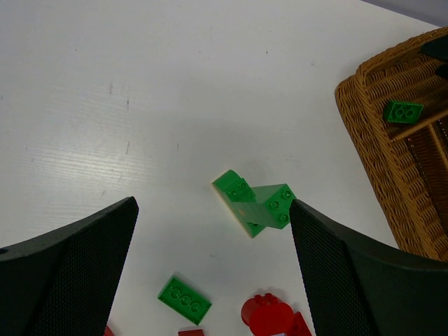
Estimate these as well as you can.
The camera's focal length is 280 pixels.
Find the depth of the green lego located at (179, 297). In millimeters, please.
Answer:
About 342 mm.
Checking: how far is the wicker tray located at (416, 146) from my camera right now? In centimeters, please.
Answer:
About 45.9 cm.
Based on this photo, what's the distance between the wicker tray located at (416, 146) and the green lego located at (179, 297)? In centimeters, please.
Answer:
About 44.6 cm.
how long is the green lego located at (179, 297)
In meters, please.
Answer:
About 0.064 m.
